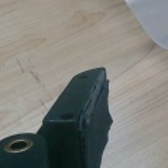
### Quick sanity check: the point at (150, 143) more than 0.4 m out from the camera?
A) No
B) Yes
A

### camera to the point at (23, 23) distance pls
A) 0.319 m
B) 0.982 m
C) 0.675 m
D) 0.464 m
A

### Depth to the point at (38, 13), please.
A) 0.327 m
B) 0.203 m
A

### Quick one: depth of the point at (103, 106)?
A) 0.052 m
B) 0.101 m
B

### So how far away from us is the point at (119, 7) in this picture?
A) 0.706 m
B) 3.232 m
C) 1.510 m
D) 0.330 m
D

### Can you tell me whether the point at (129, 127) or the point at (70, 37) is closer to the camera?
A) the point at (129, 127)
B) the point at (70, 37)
A

